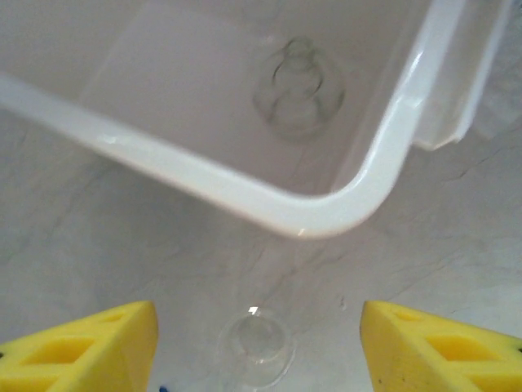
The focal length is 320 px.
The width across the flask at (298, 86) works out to 9 cm.
